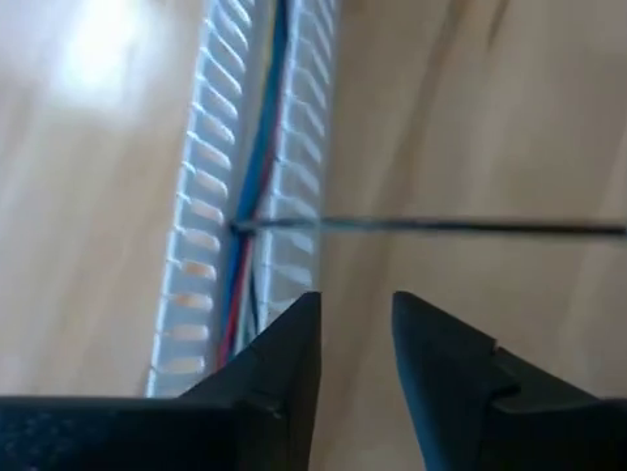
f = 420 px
Query: What's the depth to the point at [507, 264]? Answer in a sentence.
Result: The estimated depth of the point at [507, 264] from the camera is 17.5 centimeters.
Query: What's the distance from my viewpoint to the point at [529, 47]? Answer in a sentence.
Result: From the viewpoint of this photo, the point at [529, 47] is 19.0 centimeters away.
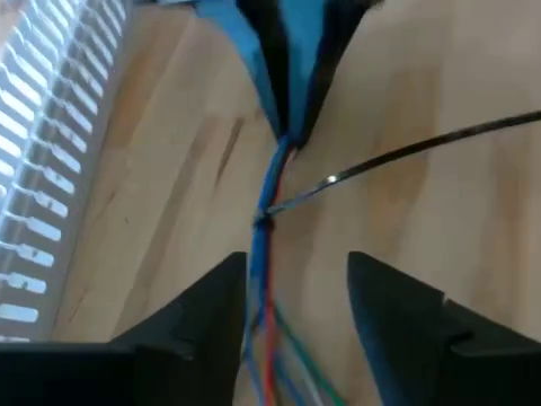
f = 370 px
Query: What's the depth to the point at [229, 102]? Answer in a sentence.
Result: The estimated depth of the point at [229, 102] from the camera is 23.1 centimeters.
Query: What's the distance from my viewpoint to the point at [112, 253]? Answer in a sentence.
Result: From the viewpoint of this photo, the point at [112, 253] is 20.3 centimeters away.
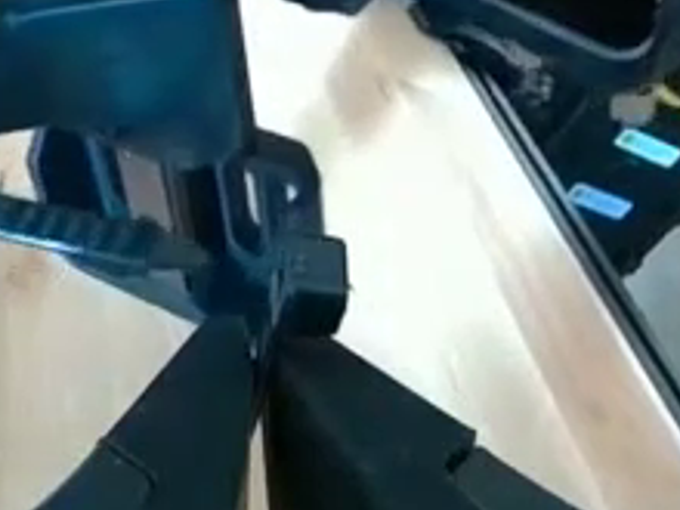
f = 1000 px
Query: What's the depth to the point at [10, 437]? Answer in a sentence.
Result: The estimated depth of the point at [10, 437] from the camera is 18.6 centimeters.
Query: What's the distance from my viewpoint to the point at [66, 332]? Answer in a sentence.
Result: From the viewpoint of this photo, the point at [66, 332] is 21.5 centimeters away.
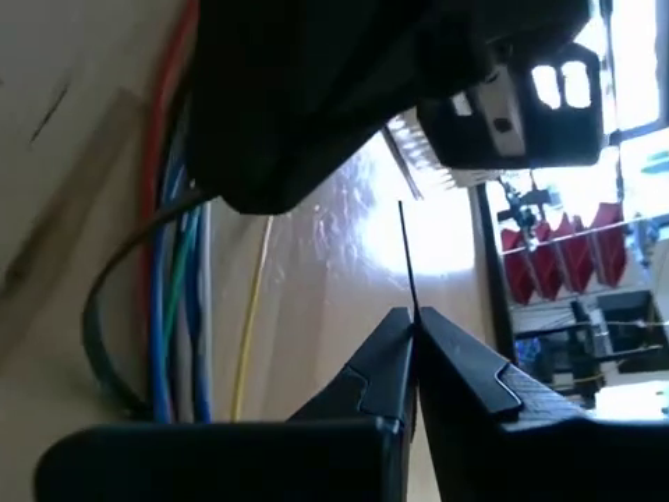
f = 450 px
Query: What's the depth to the point at [77, 71]? Answer in a sentence.
Result: The estimated depth of the point at [77, 71] from the camera is 12.7 centimeters.
Query: What's the distance from my viewpoint to the point at [460, 321]? Answer in a sentence.
Result: From the viewpoint of this photo, the point at [460, 321] is 41.0 centimeters away.
